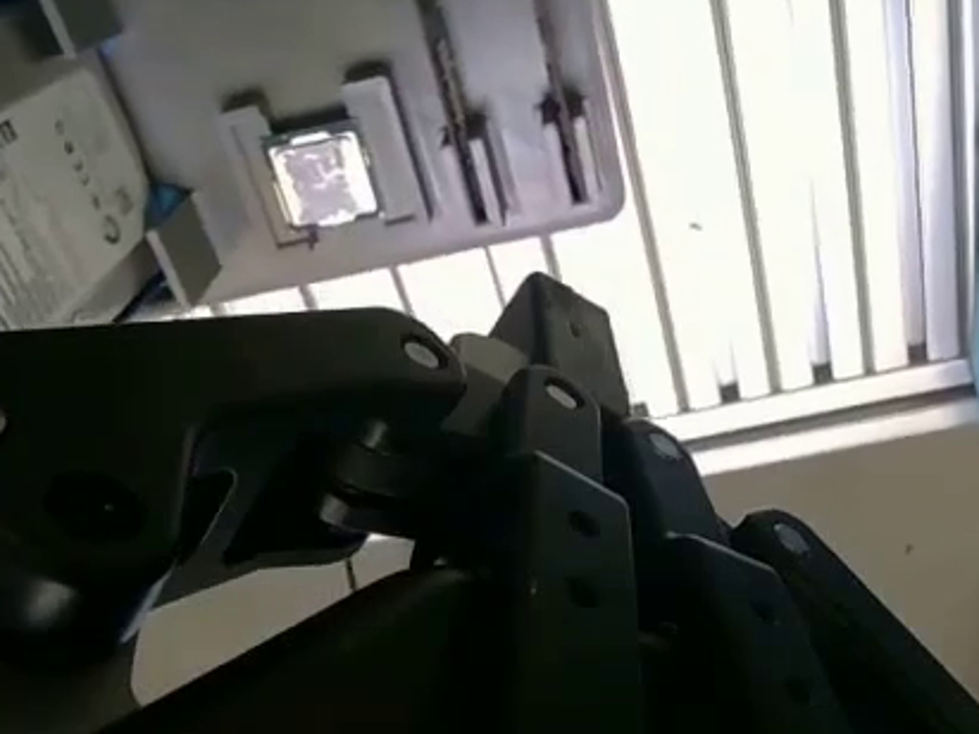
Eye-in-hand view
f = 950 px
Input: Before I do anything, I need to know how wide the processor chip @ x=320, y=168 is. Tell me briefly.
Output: Measured across, the processor chip @ x=320, y=168 comes to 1.4 inches.
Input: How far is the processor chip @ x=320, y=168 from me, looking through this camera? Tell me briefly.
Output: The distance from the camera to the processor chip @ x=320, y=168 is 13.3 inches.
